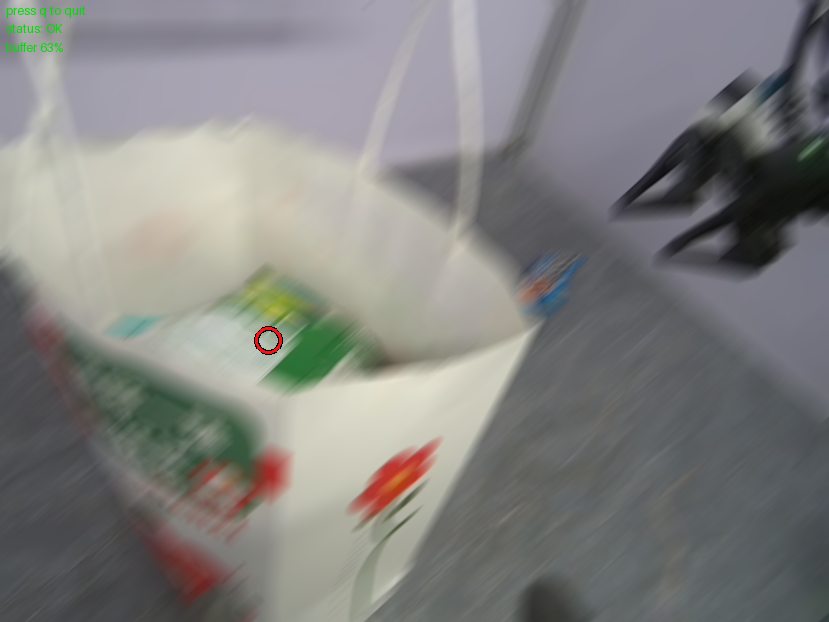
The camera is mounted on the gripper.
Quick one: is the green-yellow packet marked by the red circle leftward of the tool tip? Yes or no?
yes

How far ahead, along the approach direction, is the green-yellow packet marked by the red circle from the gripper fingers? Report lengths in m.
0.174

